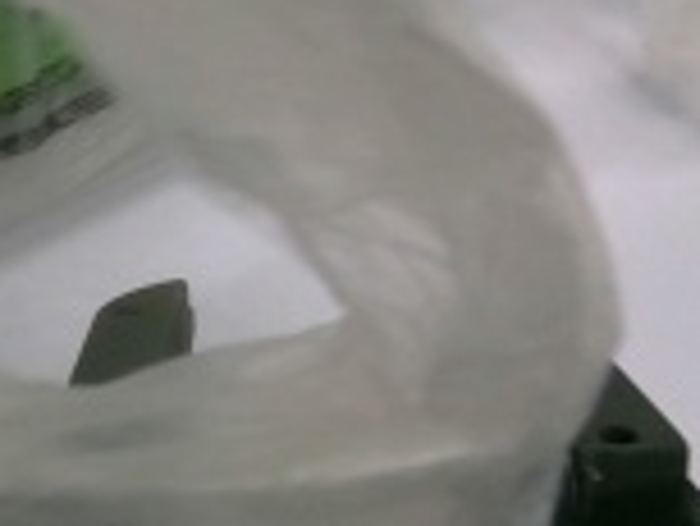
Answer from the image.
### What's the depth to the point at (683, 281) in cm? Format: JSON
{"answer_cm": 20}

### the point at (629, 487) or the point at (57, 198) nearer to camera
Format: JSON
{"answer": "point at (629, 487)"}

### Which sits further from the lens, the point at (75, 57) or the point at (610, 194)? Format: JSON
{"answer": "point at (610, 194)"}

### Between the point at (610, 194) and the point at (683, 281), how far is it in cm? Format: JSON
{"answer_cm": 2}

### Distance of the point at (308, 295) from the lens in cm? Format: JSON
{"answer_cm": 17}

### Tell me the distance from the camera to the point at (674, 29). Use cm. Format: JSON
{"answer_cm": 23}

